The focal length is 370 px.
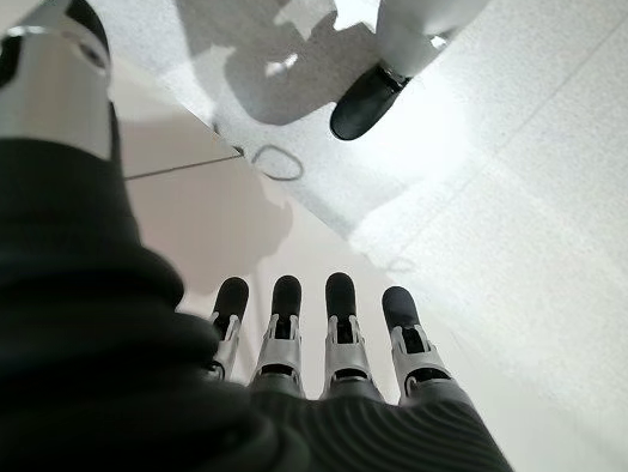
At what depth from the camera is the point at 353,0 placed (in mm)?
489

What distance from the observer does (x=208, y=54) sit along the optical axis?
0.506m

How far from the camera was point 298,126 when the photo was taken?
53.1 centimetres

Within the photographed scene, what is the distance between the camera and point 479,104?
1.720 feet

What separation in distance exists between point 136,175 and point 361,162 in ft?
1.187

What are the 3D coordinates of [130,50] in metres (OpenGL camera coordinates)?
(-0.253, 0.256, -0.504)

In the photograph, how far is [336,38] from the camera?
501mm

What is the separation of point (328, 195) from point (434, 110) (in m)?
0.189

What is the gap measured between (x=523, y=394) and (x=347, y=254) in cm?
37.3

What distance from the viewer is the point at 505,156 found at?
1.781ft

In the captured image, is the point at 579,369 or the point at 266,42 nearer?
the point at 266,42

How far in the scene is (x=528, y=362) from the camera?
624mm

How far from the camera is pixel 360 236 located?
0.573 m

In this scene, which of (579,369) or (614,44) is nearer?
(614,44)

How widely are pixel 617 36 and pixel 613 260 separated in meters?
0.306

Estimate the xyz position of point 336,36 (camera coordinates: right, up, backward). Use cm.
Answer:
(3.0, 27.0, -50.0)

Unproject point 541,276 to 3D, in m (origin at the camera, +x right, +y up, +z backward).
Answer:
(0.336, -0.058, -0.589)

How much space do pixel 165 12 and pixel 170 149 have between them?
30.2cm

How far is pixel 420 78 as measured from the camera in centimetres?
51.5

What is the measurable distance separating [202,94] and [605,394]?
76.4 centimetres
